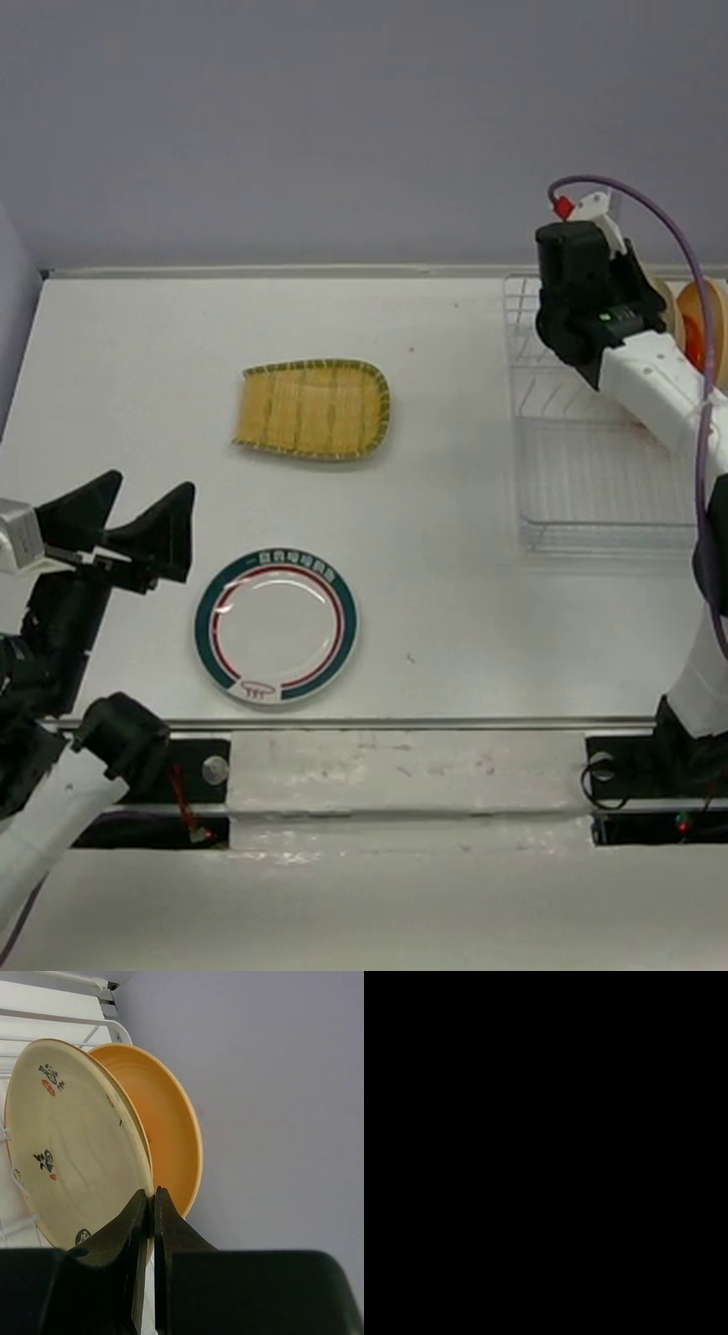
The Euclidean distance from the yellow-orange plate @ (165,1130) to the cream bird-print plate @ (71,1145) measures 8.8 centimetres.
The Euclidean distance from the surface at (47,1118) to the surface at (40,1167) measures 4.4 centimetres.
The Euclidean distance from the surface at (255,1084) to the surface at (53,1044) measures 30.1 centimetres.
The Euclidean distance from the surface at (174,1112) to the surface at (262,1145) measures 21.0 centimetres.
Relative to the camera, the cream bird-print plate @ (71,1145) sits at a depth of 21.0 centimetres.
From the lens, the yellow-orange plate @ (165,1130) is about 26.8 centimetres away.
